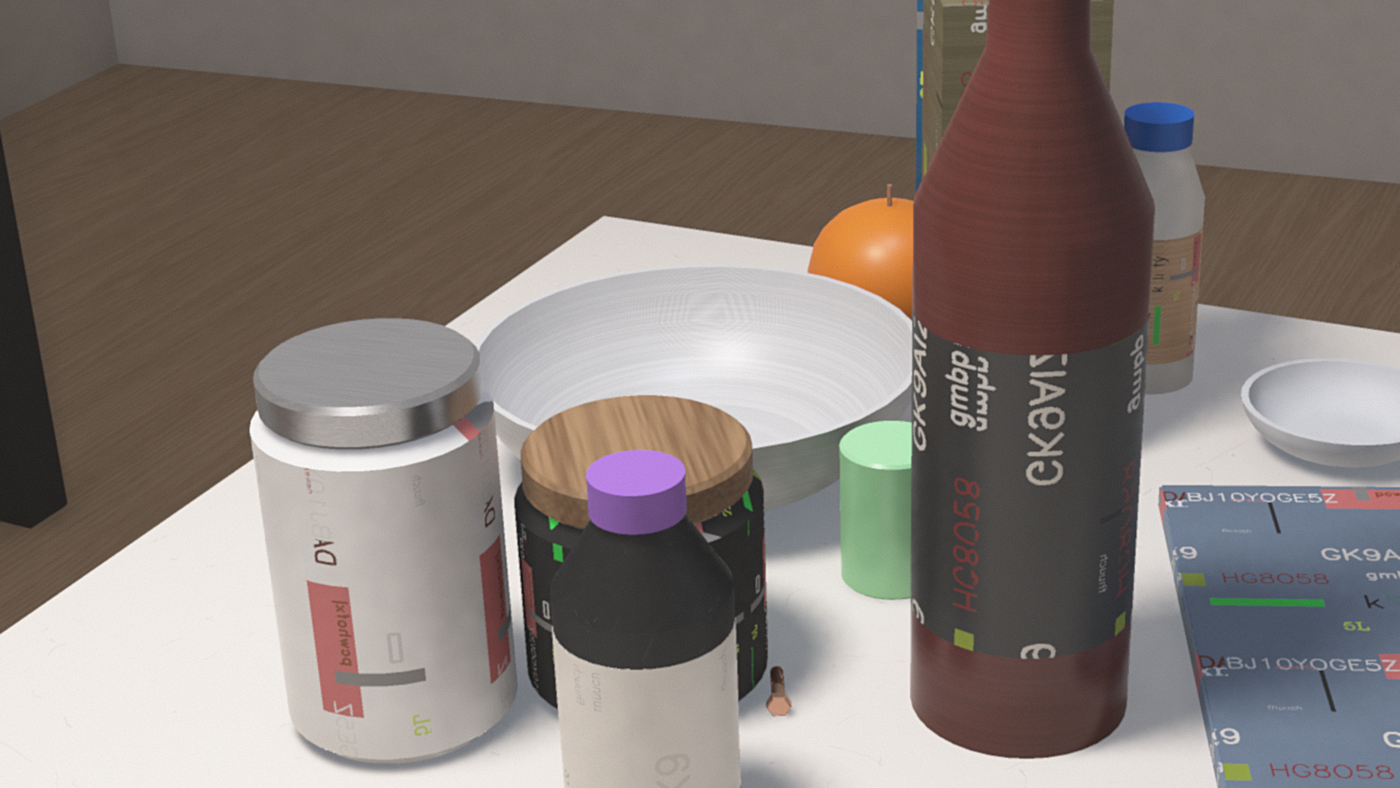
Tell me how far it is between the cylinder at pixel (876, 509) and the spot at pixel (507, 628). Answer in meters. -> roughly 0.151 m
Estimate the distance that separates the bowl at pixel (712, 354) and the bolt at pixel (778, 694). Answer in meters. -> roughly 0.261 m
What's nearer the camera in this picture, the bolt at pixel (778, 694) or the bowl at pixel (712, 354)? -> the bolt
Please compare the spot at pixel (621, 759) and the cylinder at pixel (876, 509) and say which is nearer to the camera. -> the spot at pixel (621, 759)
What is the depth value of the spot at pixel (375, 504) in meters? -> roughly 0.704 m
Okay, the spot at pixel (1167, 491) versus the spot at pixel (204, 738): which one's closer to the camera? -> the spot at pixel (204, 738)
Distance of the spot at pixel (467, 678) from the lens in meters? -> roughly 0.745 m
